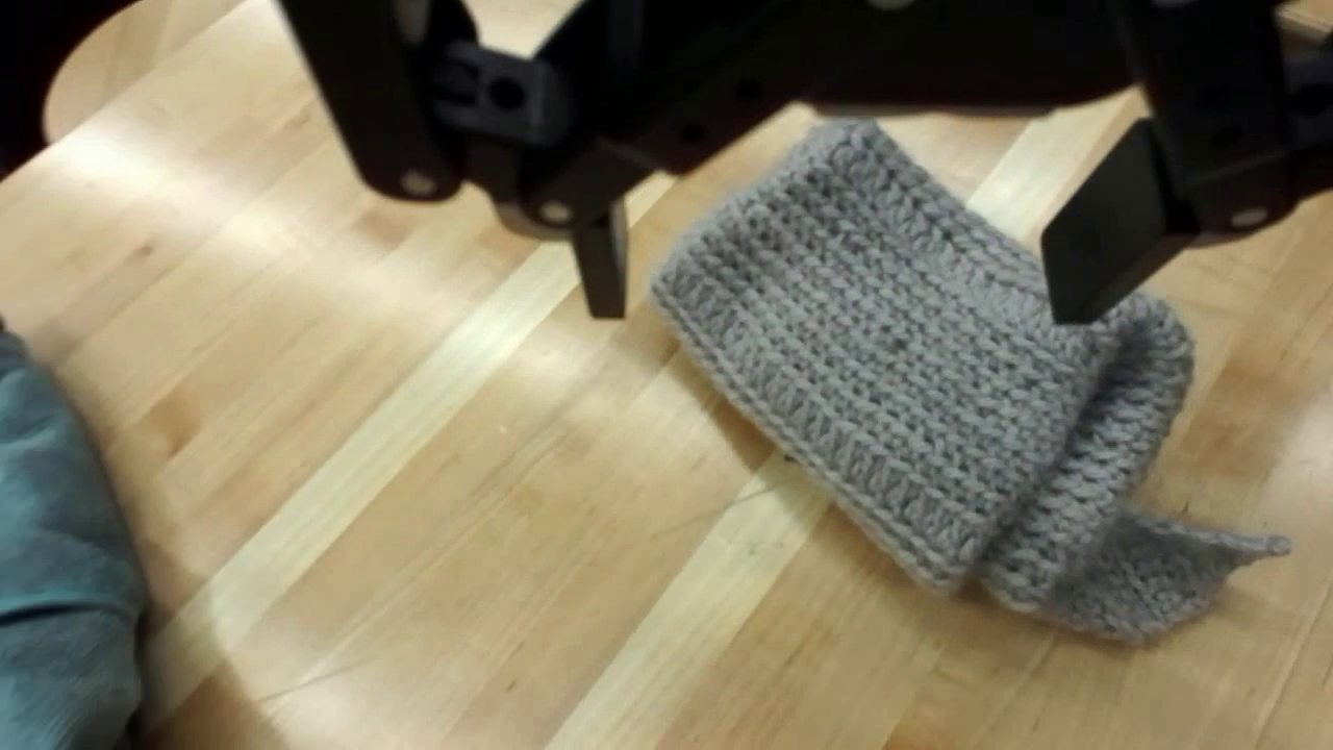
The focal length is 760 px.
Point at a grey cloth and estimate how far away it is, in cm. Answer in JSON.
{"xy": [896, 353], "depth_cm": 22.0}
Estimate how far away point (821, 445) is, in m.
0.217
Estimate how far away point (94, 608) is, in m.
0.218
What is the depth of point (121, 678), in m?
0.214
